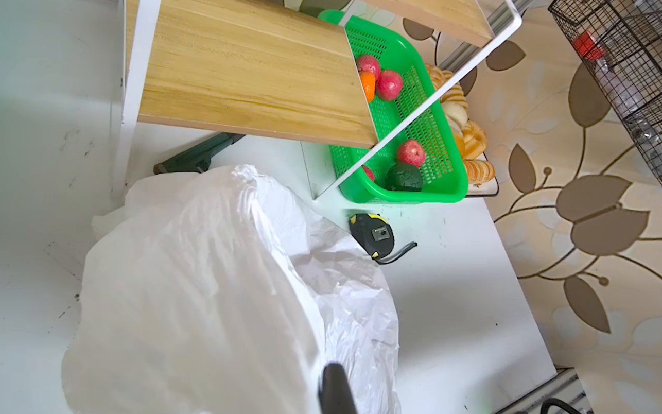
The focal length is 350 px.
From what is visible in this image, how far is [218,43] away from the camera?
37.1cm

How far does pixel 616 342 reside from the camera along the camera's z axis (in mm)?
694

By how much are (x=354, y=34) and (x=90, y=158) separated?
1.699ft

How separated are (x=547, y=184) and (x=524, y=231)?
0.376ft

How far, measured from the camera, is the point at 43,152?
388 mm

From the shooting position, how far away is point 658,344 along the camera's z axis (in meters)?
0.645

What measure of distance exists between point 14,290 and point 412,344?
0.507m

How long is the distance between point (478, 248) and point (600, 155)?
29.4 cm

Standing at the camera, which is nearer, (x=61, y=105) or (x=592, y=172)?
(x=61, y=105)

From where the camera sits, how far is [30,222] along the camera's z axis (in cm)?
35.8

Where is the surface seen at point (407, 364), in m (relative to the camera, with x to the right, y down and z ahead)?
(0.114, 0.222, 0.537)

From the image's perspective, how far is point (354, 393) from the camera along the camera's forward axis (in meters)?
0.146

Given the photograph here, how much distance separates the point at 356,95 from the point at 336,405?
0.428 meters

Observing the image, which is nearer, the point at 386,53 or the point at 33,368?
the point at 33,368

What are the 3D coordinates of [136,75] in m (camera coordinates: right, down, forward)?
(-0.148, -0.093, 0.252)

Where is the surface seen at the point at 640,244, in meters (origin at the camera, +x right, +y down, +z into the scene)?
(0.572, 0.063, 0.658)

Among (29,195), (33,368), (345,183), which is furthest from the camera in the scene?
(345,183)

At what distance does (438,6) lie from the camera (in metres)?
0.280

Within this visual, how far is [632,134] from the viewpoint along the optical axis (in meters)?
0.541

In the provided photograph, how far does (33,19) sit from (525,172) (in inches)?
37.38

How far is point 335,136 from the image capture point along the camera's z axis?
0.412 metres

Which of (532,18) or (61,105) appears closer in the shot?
(61,105)

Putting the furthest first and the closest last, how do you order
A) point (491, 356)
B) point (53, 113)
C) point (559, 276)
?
point (559, 276), point (491, 356), point (53, 113)
